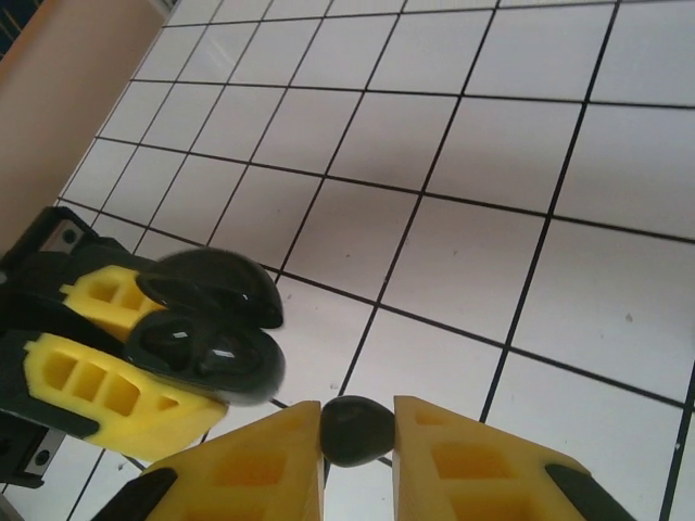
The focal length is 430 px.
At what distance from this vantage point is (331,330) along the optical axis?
0.343 metres

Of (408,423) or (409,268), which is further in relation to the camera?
(409,268)

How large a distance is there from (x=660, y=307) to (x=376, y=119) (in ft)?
0.899

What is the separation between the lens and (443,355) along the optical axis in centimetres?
30.0

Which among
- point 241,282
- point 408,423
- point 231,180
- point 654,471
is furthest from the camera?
point 231,180

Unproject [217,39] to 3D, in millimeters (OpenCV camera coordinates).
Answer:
(-174, -303, 573)

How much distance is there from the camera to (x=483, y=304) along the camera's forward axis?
302mm

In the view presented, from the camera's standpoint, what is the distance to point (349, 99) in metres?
0.431

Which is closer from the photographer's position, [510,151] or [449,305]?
[449,305]

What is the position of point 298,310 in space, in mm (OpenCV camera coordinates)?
(-41, 39, 362)

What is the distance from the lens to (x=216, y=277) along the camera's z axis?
12.4cm

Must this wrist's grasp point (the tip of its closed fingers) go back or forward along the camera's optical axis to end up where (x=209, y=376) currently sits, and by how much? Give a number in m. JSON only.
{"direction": "forward", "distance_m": 0.029}

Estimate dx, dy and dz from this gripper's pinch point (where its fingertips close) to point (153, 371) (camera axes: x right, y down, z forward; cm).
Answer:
(-5.9, -0.3, 3.2)

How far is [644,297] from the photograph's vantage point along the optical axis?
26.4 cm

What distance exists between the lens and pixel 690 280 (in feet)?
0.845

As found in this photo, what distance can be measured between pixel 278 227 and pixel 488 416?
0.795ft

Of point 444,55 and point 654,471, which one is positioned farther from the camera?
point 444,55

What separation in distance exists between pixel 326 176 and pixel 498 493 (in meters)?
0.368

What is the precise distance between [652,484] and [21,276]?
0.317 meters

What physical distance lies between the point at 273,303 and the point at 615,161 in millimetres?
290

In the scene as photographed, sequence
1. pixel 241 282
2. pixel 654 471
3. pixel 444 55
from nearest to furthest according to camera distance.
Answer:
pixel 241 282 < pixel 654 471 < pixel 444 55

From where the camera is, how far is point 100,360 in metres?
0.139

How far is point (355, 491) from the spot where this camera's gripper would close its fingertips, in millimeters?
231

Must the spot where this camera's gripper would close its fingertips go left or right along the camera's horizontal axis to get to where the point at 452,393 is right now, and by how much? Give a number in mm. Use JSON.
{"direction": "right", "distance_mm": 69}

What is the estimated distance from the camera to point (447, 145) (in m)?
0.363

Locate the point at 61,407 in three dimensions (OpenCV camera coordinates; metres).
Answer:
(-0.088, 0.044, 0.130)

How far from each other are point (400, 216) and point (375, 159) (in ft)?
0.221
